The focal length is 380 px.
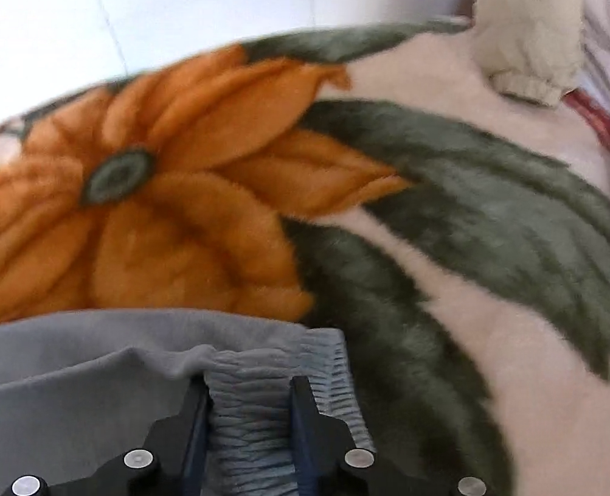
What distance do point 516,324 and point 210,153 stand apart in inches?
10.78

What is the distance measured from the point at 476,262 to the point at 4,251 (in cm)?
39.3

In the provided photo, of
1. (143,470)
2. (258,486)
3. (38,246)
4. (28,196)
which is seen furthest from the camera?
(28,196)

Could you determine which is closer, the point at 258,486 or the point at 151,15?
the point at 258,486

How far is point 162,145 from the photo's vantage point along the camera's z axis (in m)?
0.33

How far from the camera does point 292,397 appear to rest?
0.347 feet

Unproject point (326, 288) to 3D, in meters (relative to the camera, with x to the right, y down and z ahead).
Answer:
(0.012, 0.021, 0.197)

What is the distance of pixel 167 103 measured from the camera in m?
0.36

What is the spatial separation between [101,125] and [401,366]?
38.8 cm

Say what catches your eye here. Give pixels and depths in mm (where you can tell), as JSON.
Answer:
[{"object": "pants", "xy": [7, 420]}, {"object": "beige pillow", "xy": [532, 18]}, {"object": "ribbed elastic waistband", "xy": [252, 431], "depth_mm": 102}]

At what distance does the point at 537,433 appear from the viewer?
0.13 m

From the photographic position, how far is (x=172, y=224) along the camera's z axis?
270 mm

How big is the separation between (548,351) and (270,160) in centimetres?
24.7

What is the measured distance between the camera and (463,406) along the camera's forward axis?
0.464 feet

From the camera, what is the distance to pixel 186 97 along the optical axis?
36.7cm

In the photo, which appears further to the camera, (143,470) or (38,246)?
(38,246)

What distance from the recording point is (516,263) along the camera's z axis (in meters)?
0.20

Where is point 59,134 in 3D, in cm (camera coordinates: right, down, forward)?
(-28.5, -14.6, 36.5)
